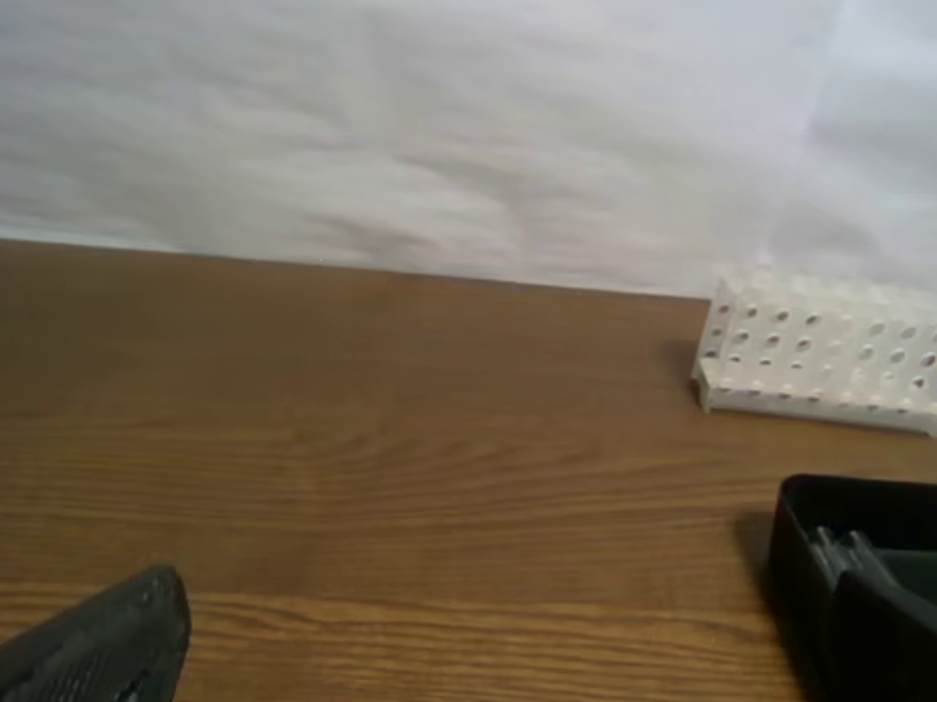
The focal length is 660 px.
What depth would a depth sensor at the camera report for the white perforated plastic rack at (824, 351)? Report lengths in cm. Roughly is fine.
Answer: 47 cm
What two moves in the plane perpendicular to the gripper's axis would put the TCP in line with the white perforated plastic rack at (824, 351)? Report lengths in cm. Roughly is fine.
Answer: right by 22 cm, then down by 12 cm
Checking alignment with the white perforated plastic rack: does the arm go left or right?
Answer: right
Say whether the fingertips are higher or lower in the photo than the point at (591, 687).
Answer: higher
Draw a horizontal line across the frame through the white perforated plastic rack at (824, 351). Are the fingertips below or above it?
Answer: below
